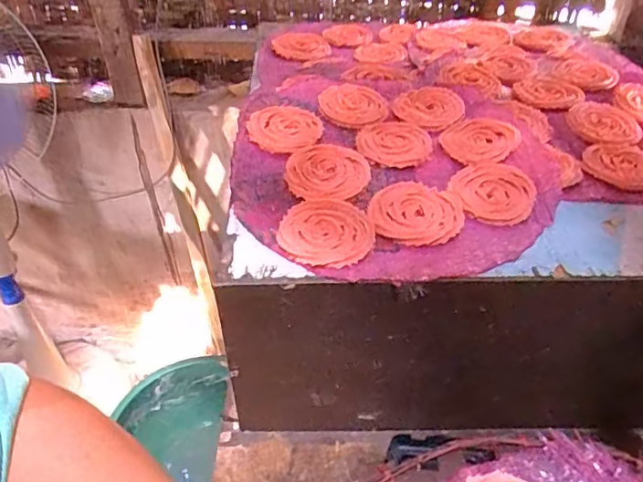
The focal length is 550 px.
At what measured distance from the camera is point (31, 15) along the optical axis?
111.4 centimetres

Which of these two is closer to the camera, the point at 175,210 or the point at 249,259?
the point at 249,259

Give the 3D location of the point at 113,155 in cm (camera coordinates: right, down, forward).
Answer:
(-46.2, -19.0, 121.9)

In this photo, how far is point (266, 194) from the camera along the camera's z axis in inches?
21.40

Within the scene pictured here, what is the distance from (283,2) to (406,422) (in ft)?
2.868

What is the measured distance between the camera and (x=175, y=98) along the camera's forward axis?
119.7cm

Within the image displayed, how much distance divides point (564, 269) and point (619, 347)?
0.346 ft

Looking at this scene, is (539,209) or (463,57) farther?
(463,57)

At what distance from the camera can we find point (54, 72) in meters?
1.220

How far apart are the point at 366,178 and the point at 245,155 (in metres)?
0.136

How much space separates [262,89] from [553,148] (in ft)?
1.139

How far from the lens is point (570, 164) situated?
1.872ft

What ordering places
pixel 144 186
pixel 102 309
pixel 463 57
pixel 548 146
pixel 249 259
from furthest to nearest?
1. pixel 102 309
2. pixel 144 186
3. pixel 463 57
4. pixel 548 146
5. pixel 249 259

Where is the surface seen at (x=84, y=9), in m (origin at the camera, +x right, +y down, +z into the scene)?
(-0.507, -0.495, 1.173)

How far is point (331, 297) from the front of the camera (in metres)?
0.464

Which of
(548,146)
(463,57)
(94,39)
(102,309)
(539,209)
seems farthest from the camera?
(102,309)

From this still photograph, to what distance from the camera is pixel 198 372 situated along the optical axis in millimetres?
1389

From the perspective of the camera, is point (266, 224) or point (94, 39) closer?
point (266, 224)

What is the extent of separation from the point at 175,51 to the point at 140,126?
177 millimetres

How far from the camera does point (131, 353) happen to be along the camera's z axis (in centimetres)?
163.6

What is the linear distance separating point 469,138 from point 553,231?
0.151 m

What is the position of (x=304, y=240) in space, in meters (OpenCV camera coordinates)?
(-0.015, 0.000, 0.490)

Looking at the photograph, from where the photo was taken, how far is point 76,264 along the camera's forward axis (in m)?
1.436
